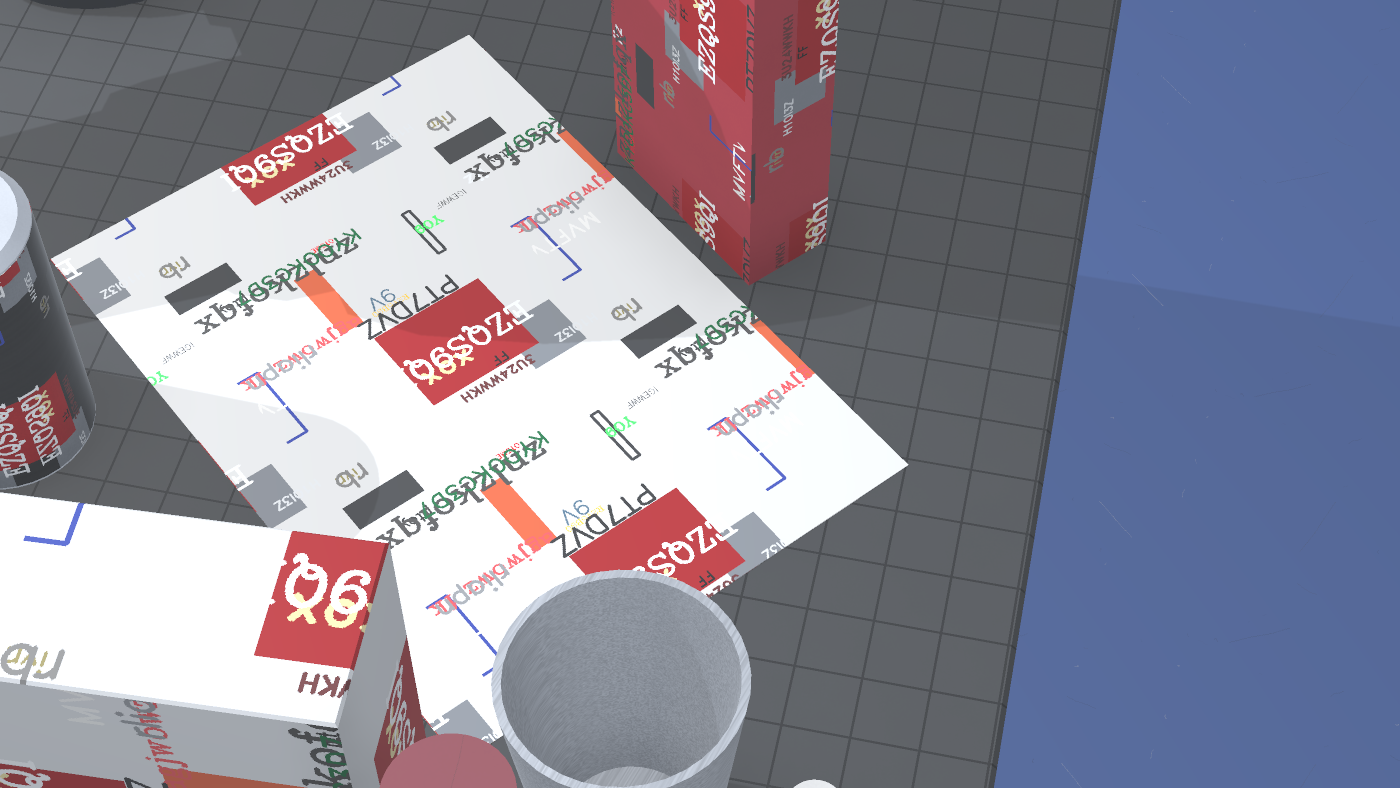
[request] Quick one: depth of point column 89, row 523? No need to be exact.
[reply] That's 60 cm.
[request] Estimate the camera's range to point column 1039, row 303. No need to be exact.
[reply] Approximately 100 cm.
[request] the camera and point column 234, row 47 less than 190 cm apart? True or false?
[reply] True
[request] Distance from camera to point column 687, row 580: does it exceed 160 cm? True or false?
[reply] False
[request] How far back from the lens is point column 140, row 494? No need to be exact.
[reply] I'd say 95 cm.
